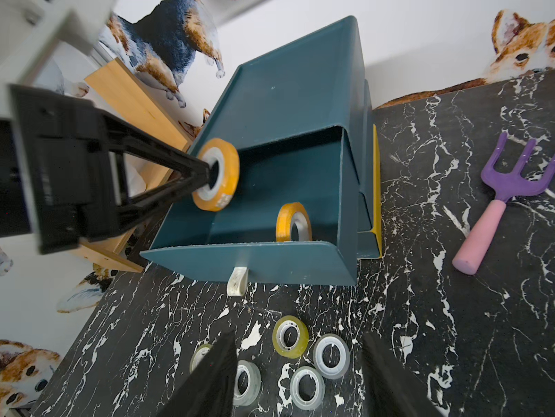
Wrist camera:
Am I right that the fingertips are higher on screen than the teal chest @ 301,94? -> no
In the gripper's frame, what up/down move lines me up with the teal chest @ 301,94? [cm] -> up by 8.1 cm
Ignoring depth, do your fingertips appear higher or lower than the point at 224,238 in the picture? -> lower
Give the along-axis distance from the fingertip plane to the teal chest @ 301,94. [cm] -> 19.6 cm
